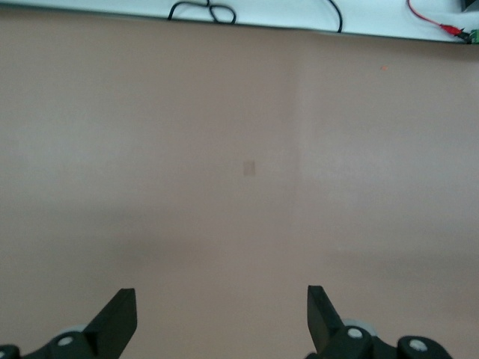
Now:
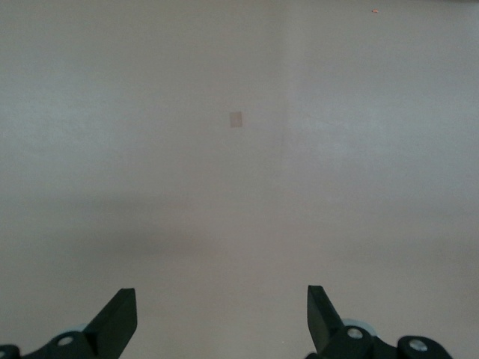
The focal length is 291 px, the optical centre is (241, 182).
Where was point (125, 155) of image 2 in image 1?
[140, 200]
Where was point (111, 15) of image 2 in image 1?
[134, 69]
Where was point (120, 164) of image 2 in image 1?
[135, 209]
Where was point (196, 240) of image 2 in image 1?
[207, 286]
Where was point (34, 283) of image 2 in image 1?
[43, 325]
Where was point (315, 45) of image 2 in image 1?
[327, 99]
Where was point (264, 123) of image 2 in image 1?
[277, 172]
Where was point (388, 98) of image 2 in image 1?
[398, 149]
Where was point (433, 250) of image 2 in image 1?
[446, 301]
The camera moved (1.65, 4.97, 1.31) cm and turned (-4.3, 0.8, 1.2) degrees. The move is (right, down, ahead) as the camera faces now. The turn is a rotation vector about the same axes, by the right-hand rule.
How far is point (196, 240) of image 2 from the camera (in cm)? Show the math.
In image 1: (207, 286)
Lens distortion: small
Without the rotation = (207, 286) rotated by (4.3, -0.8, -1.2) degrees = (206, 263)
Parallax in y = 263 - 240 = 23 px
Pixels from centre = 263 - 182 = 81 px
Depth = (focal length * move down - pixels from centre * move ahead) / parallax = (291 * 4.97 - 81 * 1.31) / 23 = (1446.27 - 106.11) / 23 = 1340.16 / 23 = 58.3 cm
